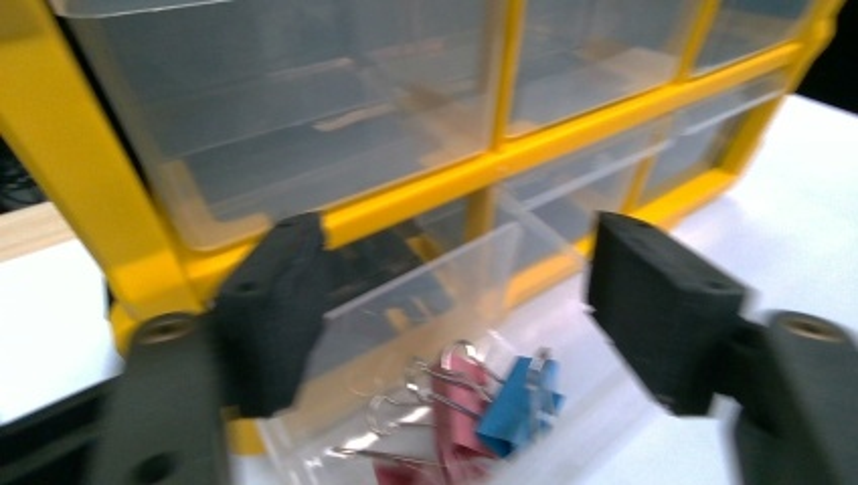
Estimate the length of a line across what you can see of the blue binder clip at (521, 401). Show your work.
Real size ≈ 2.3 cm
Opposite edges: (501, 389), (552, 419)
Size in pixels = √((552 − 501)² + (419 − 389)²) = 59 px
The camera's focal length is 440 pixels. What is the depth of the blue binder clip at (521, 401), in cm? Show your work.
Depth = focal length × real size ÷ size in pixels = 440 × 2.3 ÷ 59 = 17.2 cm
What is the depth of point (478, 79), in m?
0.152
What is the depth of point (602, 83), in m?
0.194
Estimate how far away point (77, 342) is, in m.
0.247
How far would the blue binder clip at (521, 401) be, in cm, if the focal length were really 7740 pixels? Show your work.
Depth = focal length × real size ÷ size in pixels = 7740 × 2.3 ÷ 59 = 301.7 cm
